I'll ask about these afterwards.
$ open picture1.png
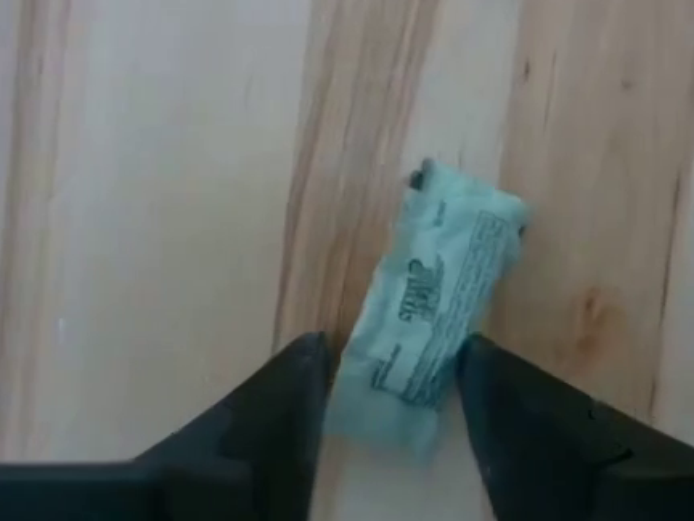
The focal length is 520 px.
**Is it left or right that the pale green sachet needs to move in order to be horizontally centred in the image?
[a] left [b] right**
a

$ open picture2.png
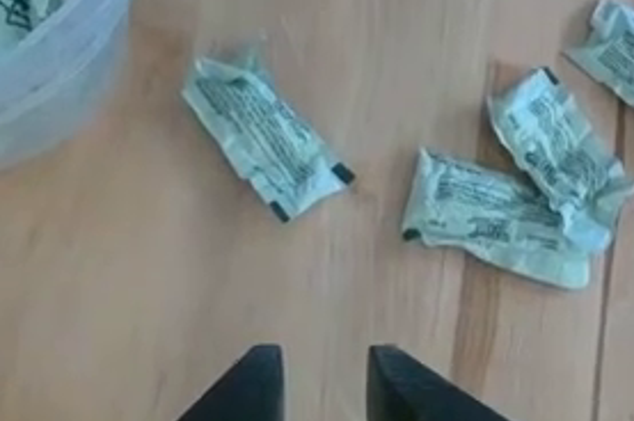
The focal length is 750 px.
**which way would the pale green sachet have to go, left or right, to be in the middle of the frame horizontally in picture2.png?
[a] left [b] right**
a

